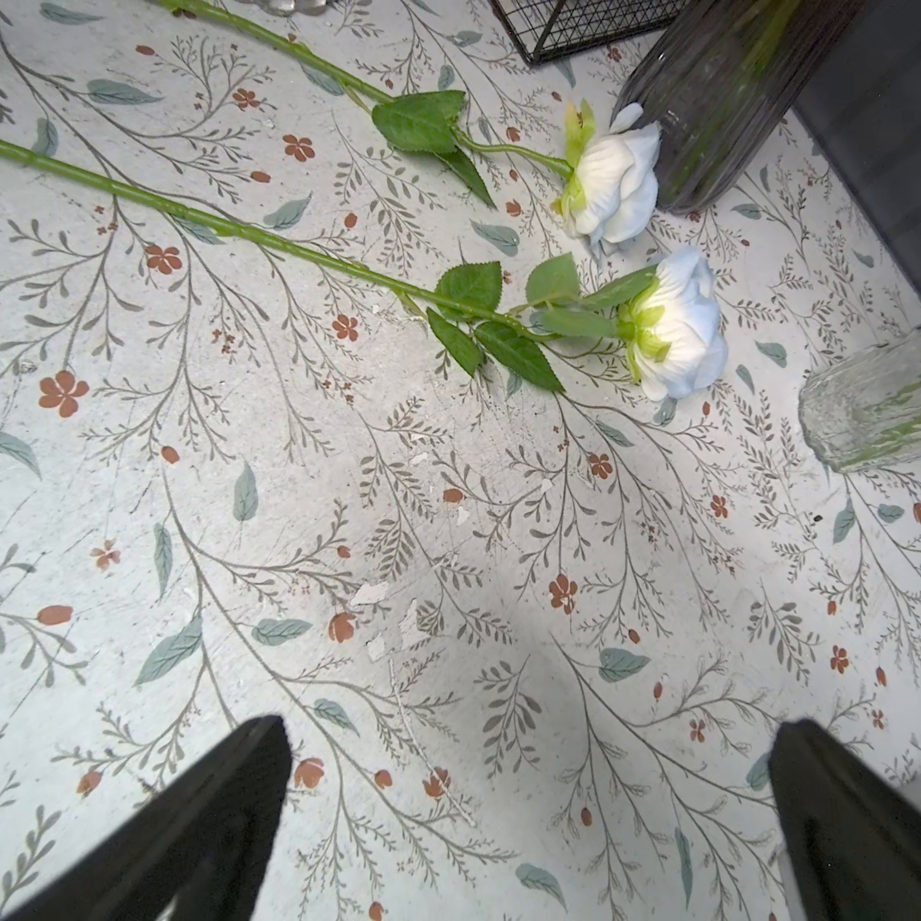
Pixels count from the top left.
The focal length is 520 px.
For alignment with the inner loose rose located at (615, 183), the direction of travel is right.
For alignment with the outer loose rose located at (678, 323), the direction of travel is right.
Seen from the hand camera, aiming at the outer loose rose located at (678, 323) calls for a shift up.
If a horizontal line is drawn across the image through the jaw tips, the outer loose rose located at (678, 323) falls above it.
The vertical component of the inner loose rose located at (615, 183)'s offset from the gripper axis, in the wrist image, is 8.4 centimeters up.
